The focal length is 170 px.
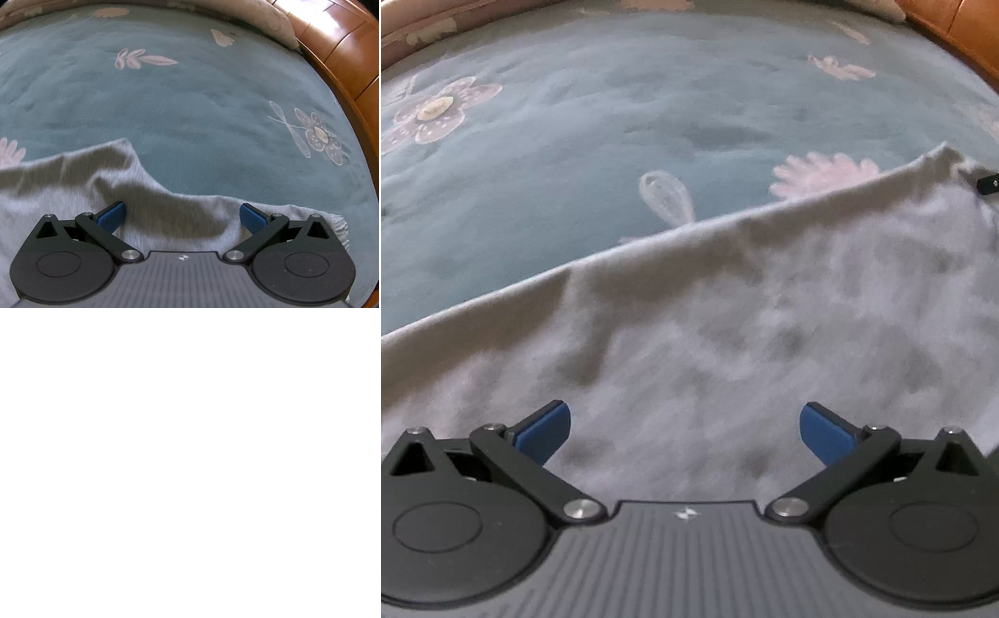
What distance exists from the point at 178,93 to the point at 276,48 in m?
0.589

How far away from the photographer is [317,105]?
0.367 meters

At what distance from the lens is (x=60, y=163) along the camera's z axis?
0.141 meters

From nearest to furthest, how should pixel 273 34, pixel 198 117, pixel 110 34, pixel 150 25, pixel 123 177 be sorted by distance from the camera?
1. pixel 123 177
2. pixel 198 117
3. pixel 110 34
4. pixel 150 25
5. pixel 273 34

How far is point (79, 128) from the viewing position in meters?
0.179

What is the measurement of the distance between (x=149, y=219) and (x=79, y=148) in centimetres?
11.0

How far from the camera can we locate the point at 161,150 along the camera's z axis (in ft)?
0.614

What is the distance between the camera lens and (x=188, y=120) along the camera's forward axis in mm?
217

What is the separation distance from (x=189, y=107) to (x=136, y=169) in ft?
0.395

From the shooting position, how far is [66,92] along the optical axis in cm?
20.1

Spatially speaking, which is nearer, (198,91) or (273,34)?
(198,91)

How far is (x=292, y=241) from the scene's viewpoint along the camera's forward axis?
0.057 metres

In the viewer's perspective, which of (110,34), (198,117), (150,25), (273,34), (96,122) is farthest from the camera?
(273,34)

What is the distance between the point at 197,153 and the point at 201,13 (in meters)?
0.677

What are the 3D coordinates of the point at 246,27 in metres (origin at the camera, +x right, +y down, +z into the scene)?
(0.264, -0.572, 0.550)

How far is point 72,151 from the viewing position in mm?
164

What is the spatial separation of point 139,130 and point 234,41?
440 mm

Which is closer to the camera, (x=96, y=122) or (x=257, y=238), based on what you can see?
(x=257, y=238)

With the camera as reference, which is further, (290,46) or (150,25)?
(290,46)

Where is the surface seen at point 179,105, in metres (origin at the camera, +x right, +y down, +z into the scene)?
(-0.005, -0.076, 0.228)

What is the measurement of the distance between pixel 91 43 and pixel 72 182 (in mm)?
313

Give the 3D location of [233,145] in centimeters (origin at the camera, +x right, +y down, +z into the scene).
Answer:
(6.3, -2.3, 21.6)

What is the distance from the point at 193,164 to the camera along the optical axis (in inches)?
7.41
